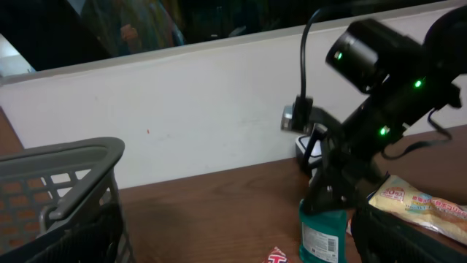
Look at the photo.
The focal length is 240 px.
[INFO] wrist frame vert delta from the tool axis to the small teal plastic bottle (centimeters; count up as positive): -19.6
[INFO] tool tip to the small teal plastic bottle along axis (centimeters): 17.1
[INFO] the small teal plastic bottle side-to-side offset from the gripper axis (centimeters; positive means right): 12.6
